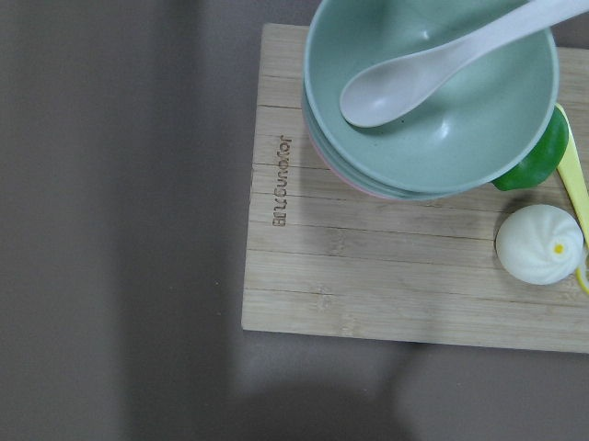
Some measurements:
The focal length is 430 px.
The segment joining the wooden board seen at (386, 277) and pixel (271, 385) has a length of 0.129 m.
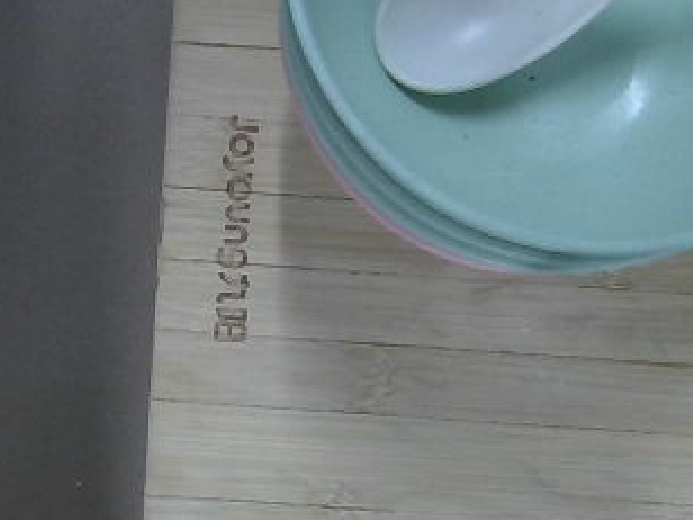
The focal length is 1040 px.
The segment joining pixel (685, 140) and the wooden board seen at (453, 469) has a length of 0.123 m.
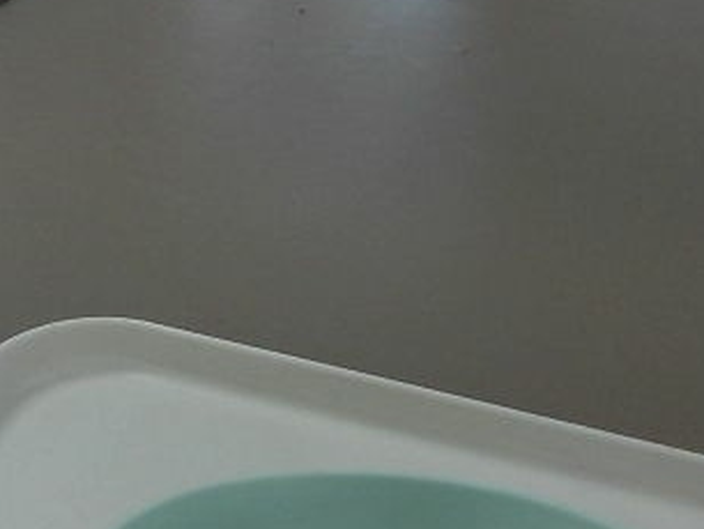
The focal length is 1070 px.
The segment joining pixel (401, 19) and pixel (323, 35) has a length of 0.053 m.
